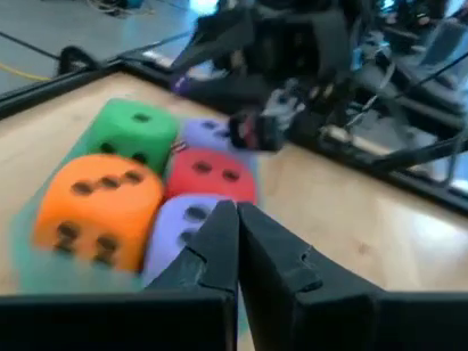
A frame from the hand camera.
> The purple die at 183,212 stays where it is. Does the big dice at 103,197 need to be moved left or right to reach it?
right
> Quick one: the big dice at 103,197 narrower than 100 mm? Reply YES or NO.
YES
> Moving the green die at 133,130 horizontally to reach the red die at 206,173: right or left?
right
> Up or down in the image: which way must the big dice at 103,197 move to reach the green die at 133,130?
up
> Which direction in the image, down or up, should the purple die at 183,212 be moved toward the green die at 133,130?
up
